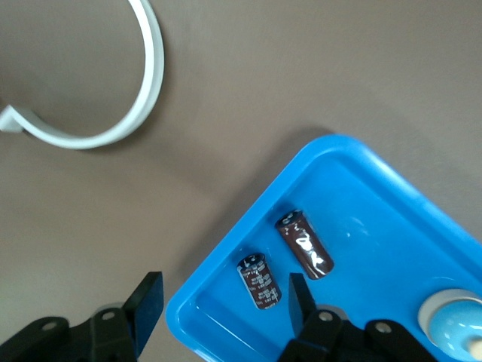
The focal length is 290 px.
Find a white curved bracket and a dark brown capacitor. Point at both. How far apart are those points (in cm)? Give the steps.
White curved bracket: at (16, 120), depth ≈ 26.3 cm
Dark brown capacitor: at (294, 226), depth ≈ 25.8 cm
Offset in the image plane ≈ 26.9 cm
Depth offset = 26.3 − 25.8 = 0.5 cm
Distance = √(offset in the image plane² + depth offset²) = √(26.9² + 0.5²) = 26.9 cm
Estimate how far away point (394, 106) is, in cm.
25.2
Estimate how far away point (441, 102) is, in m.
0.247
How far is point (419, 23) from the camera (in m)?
0.234
